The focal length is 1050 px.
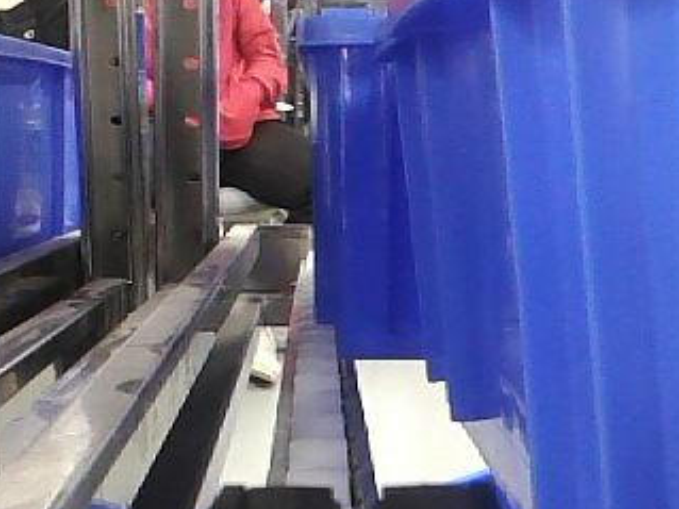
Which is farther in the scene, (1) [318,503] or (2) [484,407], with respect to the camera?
(2) [484,407]

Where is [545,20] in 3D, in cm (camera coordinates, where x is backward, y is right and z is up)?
(-19.9, 3.9, 4.4)

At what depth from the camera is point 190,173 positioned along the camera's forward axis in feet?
3.017

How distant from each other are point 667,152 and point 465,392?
22.0 cm

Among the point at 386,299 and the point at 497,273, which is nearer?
the point at 497,273

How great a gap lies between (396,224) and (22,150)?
1.404 feet

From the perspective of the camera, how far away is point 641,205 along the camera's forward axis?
0.551ft

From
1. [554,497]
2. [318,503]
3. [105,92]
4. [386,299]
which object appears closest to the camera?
[318,503]

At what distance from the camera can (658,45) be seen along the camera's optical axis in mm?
153

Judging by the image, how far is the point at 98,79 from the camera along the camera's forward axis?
0.865 meters

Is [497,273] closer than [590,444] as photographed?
No

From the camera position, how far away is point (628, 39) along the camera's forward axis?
0.161 m

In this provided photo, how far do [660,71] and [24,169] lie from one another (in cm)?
74.8

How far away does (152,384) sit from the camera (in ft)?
1.430

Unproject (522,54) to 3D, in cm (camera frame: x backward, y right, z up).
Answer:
(-22.2, 3.8, 4.2)

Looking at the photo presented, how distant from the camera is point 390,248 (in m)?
0.521

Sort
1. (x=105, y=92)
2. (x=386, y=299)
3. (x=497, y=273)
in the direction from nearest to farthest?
(x=497, y=273), (x=386, y=299), (x=105, y=92)

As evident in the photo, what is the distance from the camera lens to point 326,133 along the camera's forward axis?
51.4 centimetres

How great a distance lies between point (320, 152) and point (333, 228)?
39mm

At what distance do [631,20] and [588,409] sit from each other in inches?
3.06

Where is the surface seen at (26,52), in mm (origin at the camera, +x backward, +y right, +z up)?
(-839, -248, 161)

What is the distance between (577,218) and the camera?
0.637 ft

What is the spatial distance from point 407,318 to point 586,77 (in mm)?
360
